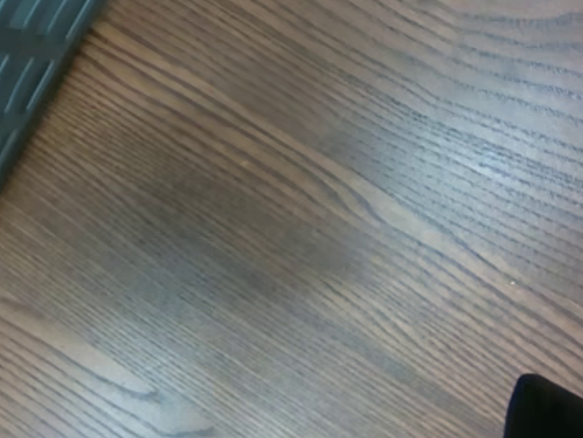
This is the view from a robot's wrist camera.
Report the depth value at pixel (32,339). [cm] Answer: 29.7 cm
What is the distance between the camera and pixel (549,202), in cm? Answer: 27.8 cm
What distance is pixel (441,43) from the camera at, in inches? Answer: 10.5 in
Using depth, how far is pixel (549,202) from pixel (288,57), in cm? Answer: 14.5 cm
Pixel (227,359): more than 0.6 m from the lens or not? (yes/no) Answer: No
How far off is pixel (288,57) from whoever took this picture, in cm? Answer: 26.8 cm
